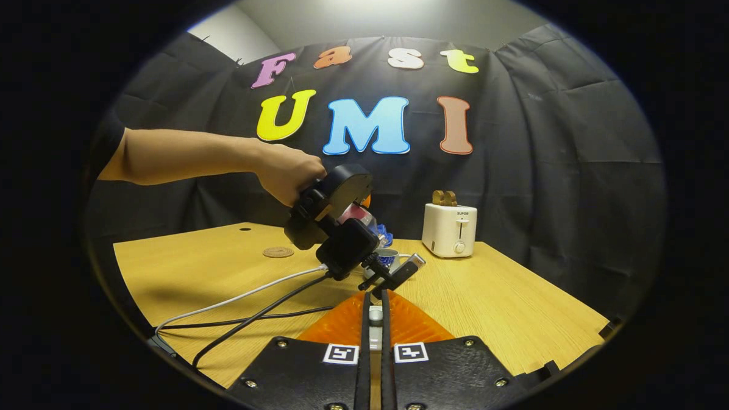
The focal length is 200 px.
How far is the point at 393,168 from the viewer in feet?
2.453

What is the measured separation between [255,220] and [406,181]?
75.0cm

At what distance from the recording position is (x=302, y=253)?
1.757 ft

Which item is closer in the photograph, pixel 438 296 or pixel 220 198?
pixel 438 296

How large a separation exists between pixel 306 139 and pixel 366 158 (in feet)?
0.950

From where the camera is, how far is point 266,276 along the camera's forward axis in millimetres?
353

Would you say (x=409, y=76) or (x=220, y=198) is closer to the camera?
(x=409, y=76)

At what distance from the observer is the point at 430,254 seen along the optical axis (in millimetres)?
564

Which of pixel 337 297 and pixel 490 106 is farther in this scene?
pixel 490 106

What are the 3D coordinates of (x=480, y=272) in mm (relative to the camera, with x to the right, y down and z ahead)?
(282, 188, 392)

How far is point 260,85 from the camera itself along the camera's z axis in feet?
2.663

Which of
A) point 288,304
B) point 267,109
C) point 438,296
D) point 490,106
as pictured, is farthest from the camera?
point 267,109

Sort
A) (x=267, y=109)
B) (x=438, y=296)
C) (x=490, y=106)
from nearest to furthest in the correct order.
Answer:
(x=438, y=296)
(x=490, y=106)
(x=267, y=109)

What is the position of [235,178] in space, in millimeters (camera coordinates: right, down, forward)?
(-657, -153, 830)

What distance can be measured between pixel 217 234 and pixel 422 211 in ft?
2.773

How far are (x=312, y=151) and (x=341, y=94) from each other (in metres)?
0.341

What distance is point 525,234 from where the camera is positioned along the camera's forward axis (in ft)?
1.932

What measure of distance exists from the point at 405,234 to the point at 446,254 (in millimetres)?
265

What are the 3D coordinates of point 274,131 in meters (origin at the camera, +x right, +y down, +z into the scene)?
(-0.426, -0.393, 0.790)

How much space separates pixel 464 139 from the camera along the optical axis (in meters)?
0.709

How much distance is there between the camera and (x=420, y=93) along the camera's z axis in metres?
0.722

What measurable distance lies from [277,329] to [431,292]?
276mm

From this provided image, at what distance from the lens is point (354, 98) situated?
758mm
